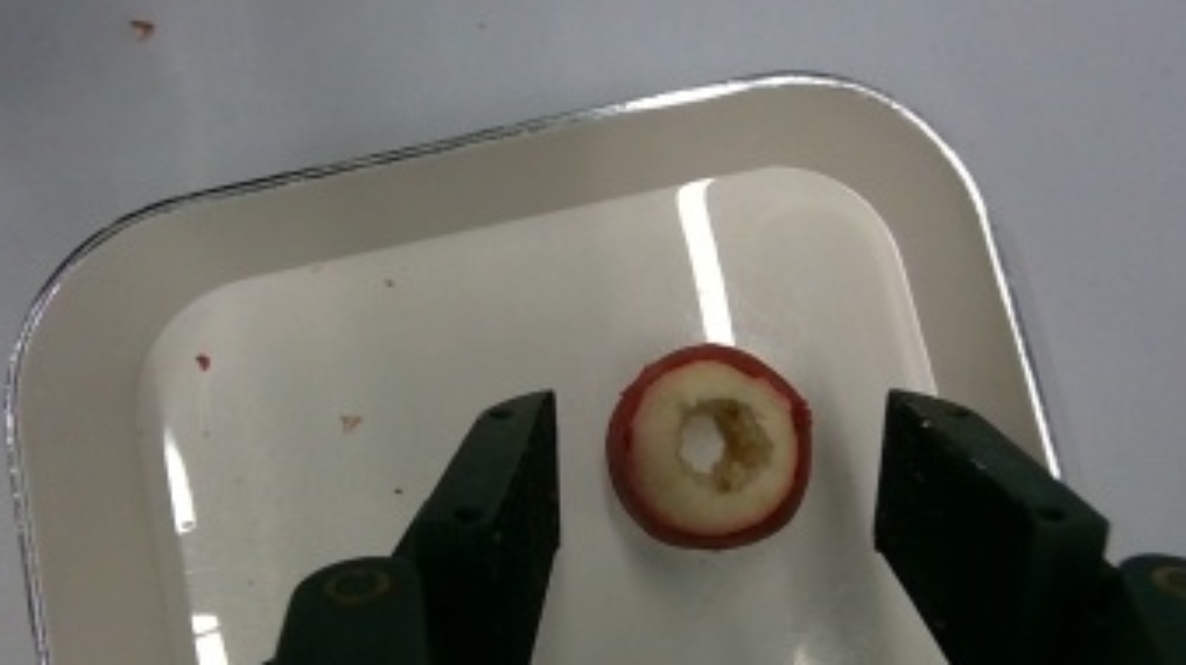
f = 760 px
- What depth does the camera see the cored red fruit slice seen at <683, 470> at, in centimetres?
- Roughly 10.8 centimetres
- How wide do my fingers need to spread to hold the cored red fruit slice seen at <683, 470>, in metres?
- Roughly 0.029 metres
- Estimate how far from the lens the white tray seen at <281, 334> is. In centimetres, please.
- Roughly 13.0 centimetres
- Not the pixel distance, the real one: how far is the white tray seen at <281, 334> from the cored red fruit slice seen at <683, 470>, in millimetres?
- Roughly 74 millimetres
